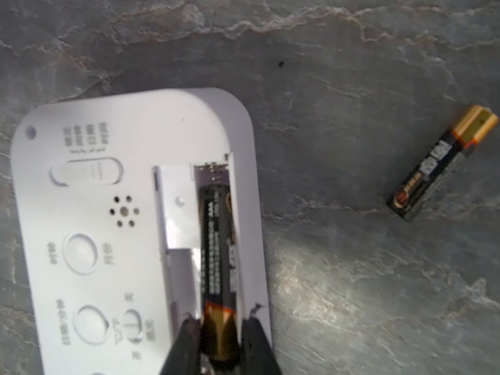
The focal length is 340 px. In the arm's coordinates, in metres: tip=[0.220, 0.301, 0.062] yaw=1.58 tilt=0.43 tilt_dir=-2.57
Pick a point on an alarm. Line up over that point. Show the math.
Alarm: at (44, 220)
Where the gripper would land: (219, 341)
Error right in the image ≈ -0.060 m
Error up in the image ≈ 0.027 m
Image right, in the arm's axes = (cos(yaw), sin(yaw)) = (cos(1.58), sin(1.58)) = (-0.009, 1.000)
Image up, in the arm's axes = (-sin(yaw), cos(yaw)) = (-1.000, -0.009)
Move = error right × image right + error up × image up = -0.060 × (-0.009, 1.000) + 0.027 × (-1.000, -0.009) = (-0.026, -0.060) m
Goal = tip + move = (0.220, 0.301) + (-0.026, -0.060) = (0.194, 0.241) m
Length of the move = √((-0.026)² + (-0.060)²) = 0.065 m
Lined up already (within 0.02 m)? 0.065 ≥ 0.02, so no
